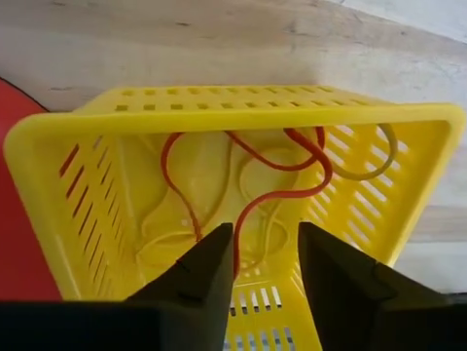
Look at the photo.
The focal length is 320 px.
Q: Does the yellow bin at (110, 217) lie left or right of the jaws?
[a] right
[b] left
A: b
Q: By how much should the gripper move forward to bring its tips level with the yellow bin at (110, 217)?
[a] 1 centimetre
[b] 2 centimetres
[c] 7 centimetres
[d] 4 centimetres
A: a
